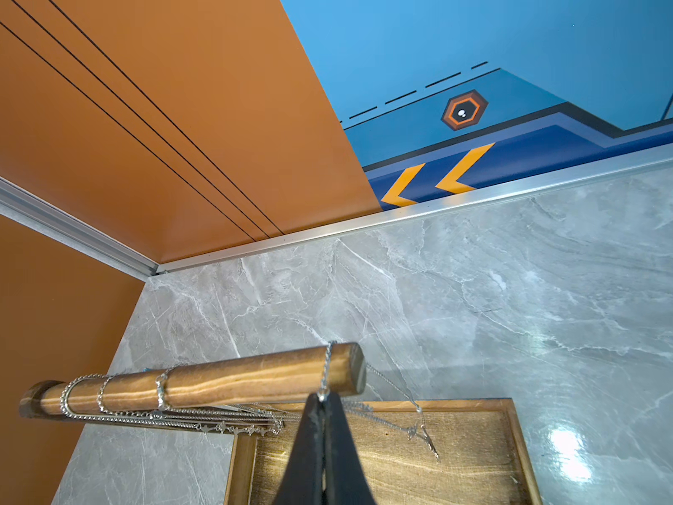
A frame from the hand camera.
Report the depth value at the tray at (516, 441). Measure in cm. Tell me briefly.
The tray at (516, 441) is at a depth of 23.7 cm.
Tell me the distance from the camera to the clasp at (427, 437). Measure in cm. Tell me briefly.
The clasp at (427, 437) sits 28.9 cm from the camera.
The tray at (516, 441) and the surface at (390, 224): distance, in cm? Use a full sentence.
Between the tray at (516, 441) and the surface at (390, 224), the distance is 28.0 cm.
